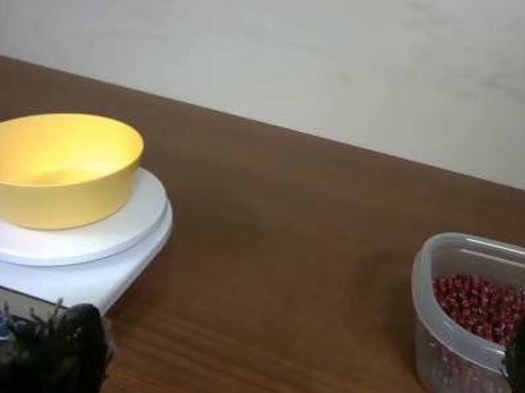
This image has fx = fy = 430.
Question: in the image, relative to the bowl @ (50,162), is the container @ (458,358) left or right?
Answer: right

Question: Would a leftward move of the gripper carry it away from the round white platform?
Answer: no

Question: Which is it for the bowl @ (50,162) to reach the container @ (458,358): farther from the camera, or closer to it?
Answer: closer

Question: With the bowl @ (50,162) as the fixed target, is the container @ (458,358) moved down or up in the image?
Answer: up

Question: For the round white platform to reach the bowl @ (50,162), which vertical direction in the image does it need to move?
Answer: up

